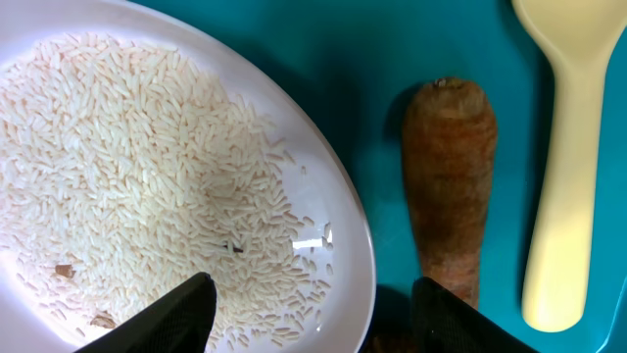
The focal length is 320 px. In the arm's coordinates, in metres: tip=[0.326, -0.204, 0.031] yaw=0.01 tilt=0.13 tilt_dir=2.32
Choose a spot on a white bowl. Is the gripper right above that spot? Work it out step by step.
White bowl: pixel (320, 192)
Where the gripper would land: (318, 242)
Offset right in the image ≈ 0.001 m
Offset up in the image ≈ 0.020 m
Image right, in the arm's axes = (cos(yaw), sin(yaw)) = (cos(0.01), sin(0.01)) = (1.000, 0.010)
Image up, in the arm's axes = (-sin(yaw), cos(yaw)) = (-0.010, 1.000)
Move = offset right · image right + offset up · image up = 0.001 · (1.000, 0.010) + 0.020 · (-0.010, 1.000) = (0.001, 0.020) m
New position = tip + move = (0.326, -0.204) + (0.001, 0.020) = (0.327, -0.184) m
Length of the move = √(0.001² + 0.020²) = 0.02002 m
Lined up (within 0.02 m)? 0.02002 ≥ 0.02, so no
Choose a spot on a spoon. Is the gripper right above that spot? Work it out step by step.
Spoon: pixel (575, 27)
Where the gripper would land: (318, 242)
Offset right in the image ≈ 0.069 m
Offset up in the image ≈ 0.073 m
Image right, in the arm's axes = (cos(yaw), sin(yaw)) = (cos(0.01), sin(0.01)) = (1.000, 0.010)
Image up, in the arm's axes = (-sin(yaw), cos(yaw)) = (-0.010, 1.000)
Move = offset right · image right + offset up · image up = 0.069 · (1.000, 0.010) + 0.073 · (-0.010, 1.000) = (0.068, 0.074) m
New position = tip + move = (0.326, -0.204) + (0.068, 0.074) = (0.394, -0.130) m
Length of the move = √(0.068² + 0.074²) = 0.100 m
Lined up (within 0.02 m)? 0.100 ≥ 0.02, so no
